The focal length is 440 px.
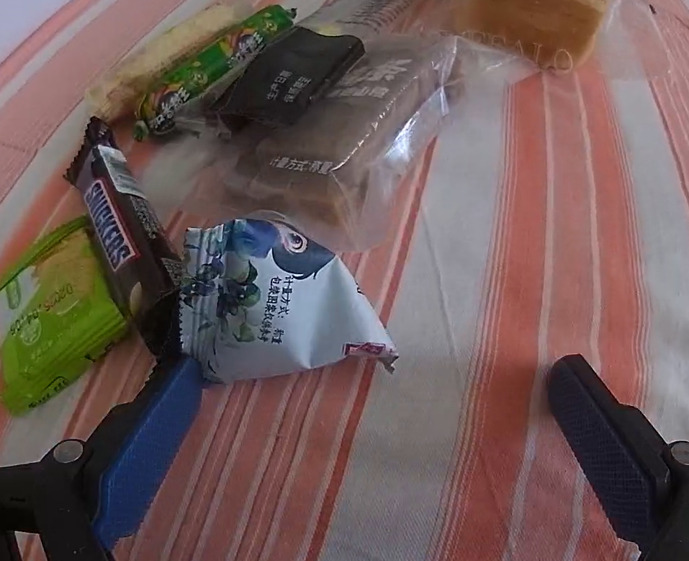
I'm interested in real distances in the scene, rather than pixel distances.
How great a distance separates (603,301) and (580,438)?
48 millimetres

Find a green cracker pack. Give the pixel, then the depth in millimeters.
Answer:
(52,312), 120 millimeters

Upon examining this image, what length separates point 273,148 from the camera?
13.5 centimetres

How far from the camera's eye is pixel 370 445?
4.14 inches

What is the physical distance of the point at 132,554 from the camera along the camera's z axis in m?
0.092

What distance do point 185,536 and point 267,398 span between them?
4.5cm

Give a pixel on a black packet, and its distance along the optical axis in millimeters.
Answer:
(296, 81), 134 millimeters

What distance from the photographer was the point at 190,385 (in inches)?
4.09

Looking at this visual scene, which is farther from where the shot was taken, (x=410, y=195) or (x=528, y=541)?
(x=410, y=195)

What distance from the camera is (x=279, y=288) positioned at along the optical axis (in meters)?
0.099

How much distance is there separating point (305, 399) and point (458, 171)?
0.090 metres

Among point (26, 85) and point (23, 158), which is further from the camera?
point (26, 85)

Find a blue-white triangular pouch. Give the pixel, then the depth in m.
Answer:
(275,308), 0.100 m

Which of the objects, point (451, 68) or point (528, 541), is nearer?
point (528, 541)

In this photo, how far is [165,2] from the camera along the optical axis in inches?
9.63

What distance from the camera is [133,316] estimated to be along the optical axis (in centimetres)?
11.4

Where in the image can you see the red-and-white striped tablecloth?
(628, 190)

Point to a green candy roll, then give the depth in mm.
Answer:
(210, 71), 165 mm

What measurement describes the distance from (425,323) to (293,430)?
45 millimetres

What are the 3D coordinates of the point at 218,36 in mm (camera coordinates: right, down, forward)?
(-59, -108, 174)

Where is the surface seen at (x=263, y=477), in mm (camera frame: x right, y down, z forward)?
(-21, 50, 103)

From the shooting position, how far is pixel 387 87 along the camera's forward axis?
0.131m
